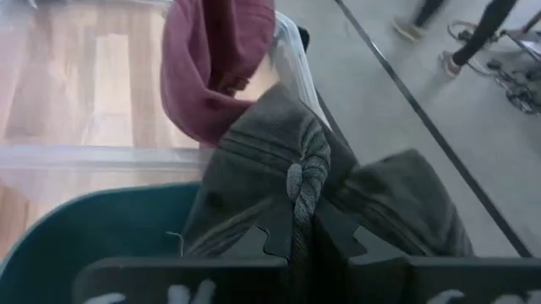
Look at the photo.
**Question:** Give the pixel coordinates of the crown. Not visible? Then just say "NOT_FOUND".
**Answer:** NOT_FOUND

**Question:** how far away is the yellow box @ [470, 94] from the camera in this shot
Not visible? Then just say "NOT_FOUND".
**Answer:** NOT_FOUND

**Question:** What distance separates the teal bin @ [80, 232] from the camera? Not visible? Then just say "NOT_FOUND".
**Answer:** 0.2 metres

